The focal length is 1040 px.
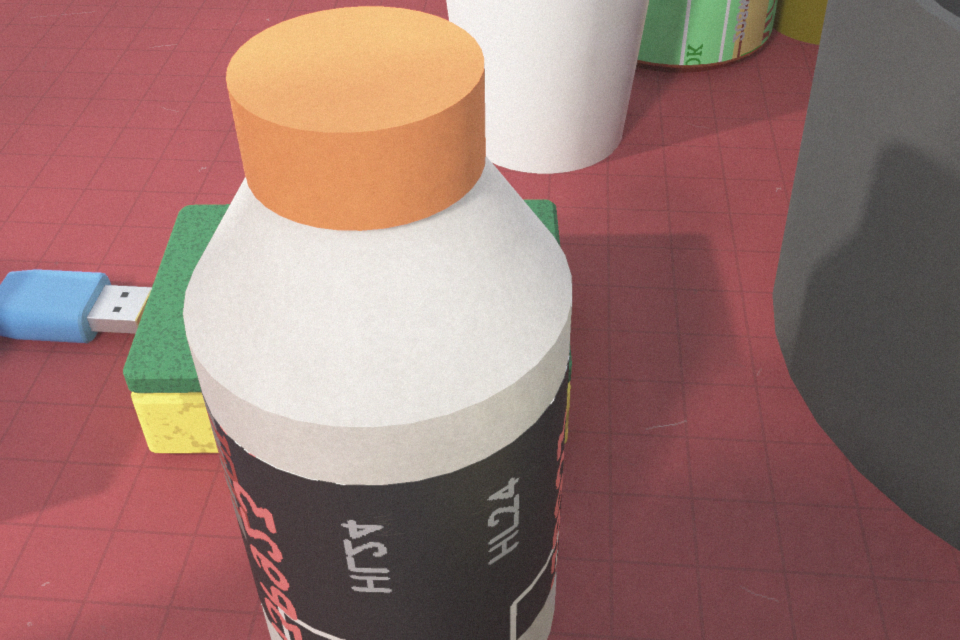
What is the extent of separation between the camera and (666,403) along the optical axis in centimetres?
23.0

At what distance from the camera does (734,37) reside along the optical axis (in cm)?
33.0

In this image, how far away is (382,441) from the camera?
0.13 m

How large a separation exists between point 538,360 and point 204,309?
4.3cm

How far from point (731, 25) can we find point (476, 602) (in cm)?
23.1

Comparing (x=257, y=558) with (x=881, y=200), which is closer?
(x=257, y=558)

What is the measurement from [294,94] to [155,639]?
11.6 centimetres

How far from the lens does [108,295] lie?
24.9cm

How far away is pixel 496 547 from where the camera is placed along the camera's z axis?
14.9 centimetres

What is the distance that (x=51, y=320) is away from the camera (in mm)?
241

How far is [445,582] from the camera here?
0.15 m

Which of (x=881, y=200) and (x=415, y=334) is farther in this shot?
(x=881, y=200)

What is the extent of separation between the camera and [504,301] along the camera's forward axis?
0.422ft

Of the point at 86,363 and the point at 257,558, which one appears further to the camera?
the point at 86,363

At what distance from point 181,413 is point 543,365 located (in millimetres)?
104

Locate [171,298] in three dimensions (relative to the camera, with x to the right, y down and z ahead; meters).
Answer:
(-0.065, -0.005, 0.221)

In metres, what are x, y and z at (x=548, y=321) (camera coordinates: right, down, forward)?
(0.009, 0.000, 0.134)

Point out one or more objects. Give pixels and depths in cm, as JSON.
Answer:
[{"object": "plug", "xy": [67, 306], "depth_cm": 24.2}]
